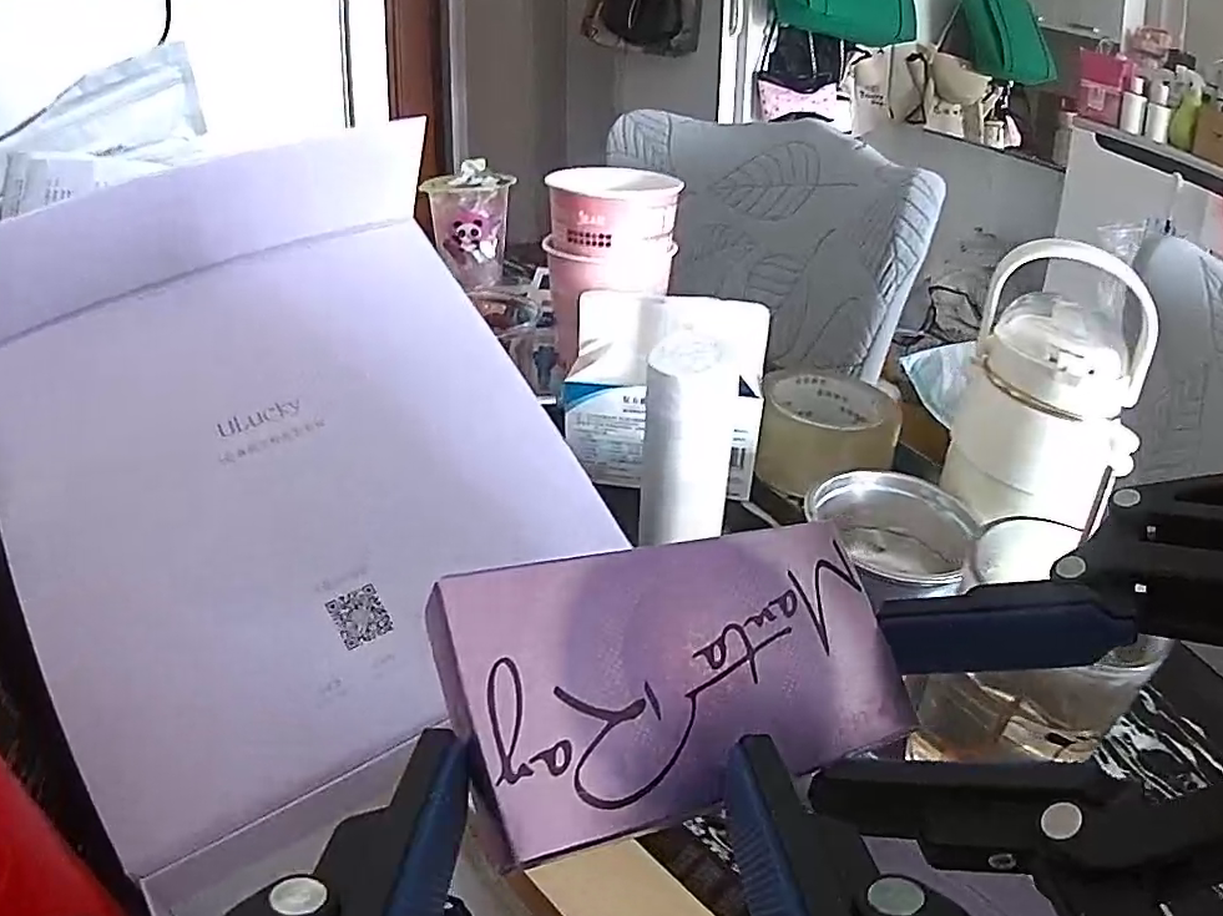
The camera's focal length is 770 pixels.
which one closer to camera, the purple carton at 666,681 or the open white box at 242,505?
the purple carton

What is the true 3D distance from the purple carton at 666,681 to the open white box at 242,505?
19.0 centimetres

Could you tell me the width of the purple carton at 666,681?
4.8 centimetres

